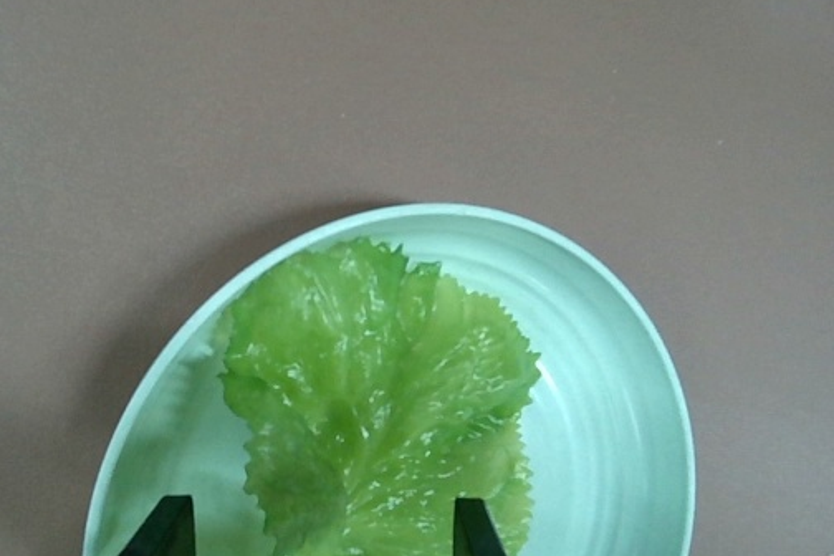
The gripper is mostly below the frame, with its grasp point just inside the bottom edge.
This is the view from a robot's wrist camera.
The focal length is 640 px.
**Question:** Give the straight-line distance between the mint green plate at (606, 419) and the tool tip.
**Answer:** 11.6 centimeters.

